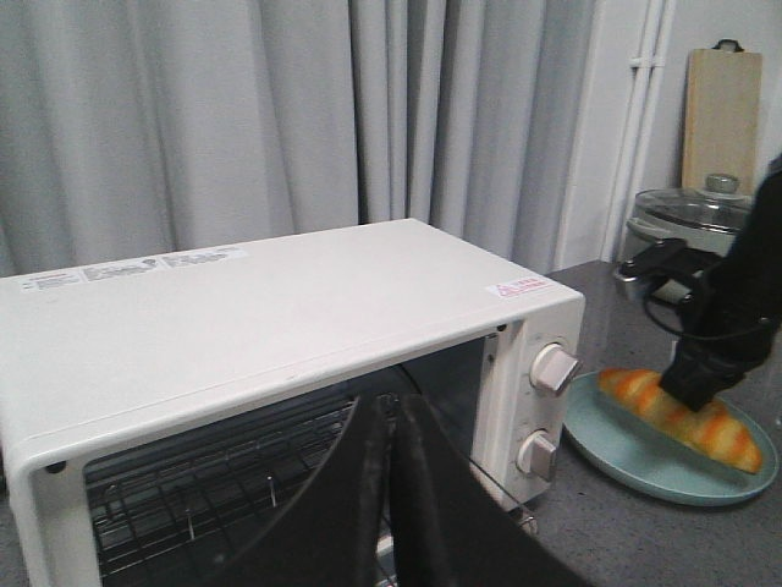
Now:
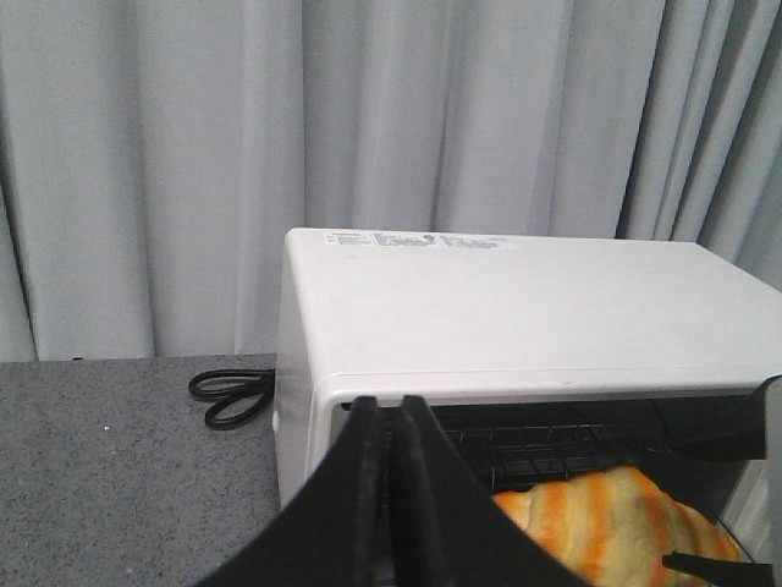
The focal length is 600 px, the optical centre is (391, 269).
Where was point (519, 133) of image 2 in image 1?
[239, 138]
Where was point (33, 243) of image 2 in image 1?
out of view
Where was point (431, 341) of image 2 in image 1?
[148, 373]
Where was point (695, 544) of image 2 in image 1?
hidden
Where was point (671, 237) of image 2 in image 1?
[406, 214]
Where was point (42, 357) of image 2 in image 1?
out of view
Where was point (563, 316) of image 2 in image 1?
[291, 312]
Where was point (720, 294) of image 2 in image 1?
[431, 260]
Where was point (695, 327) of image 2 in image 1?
[410, 295]
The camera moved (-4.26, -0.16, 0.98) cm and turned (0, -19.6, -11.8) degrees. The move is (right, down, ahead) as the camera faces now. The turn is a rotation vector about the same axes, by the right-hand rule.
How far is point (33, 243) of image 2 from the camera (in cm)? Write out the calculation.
Same point in image 1: out of view, so can't triangulate
Depth by eye ≈ 54.0 cm
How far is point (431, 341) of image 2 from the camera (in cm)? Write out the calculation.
Same point in image 1: (148, 373)
Lens distortion: small
Corrected for the turn = (148, 373) rotated by (0, 19.6, 11.8) degrees = (350, 337)
Parallax in x = 350 - 431 = -81 px
Pixels from centre = 350 - 391 = -41 px
Depth = (focal length * move right - pixels from centre * move ahead) / parallax = (600 * (-4.26) - (-41) * 0.98) / (-81) = (-2556 - (-40.18)) / (-81) = -2515.82 / (-81) = 31.1 cm
